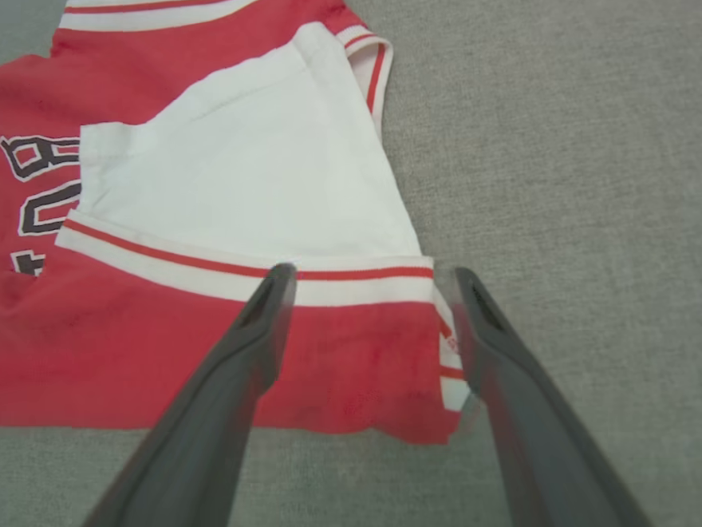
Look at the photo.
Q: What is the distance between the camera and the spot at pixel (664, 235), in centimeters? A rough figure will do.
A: I'd say 13 centimeters.
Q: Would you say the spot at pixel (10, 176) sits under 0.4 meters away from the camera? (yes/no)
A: Yes.
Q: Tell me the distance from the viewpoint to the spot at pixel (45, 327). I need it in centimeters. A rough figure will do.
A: Estimated at 17 centimeters.
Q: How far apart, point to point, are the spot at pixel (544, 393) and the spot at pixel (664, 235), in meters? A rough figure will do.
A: roughly 0.10 meters
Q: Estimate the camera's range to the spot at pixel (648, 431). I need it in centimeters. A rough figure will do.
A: About 12 centimeters.
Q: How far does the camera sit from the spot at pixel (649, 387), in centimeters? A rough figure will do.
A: It's about 12 centimeters away.
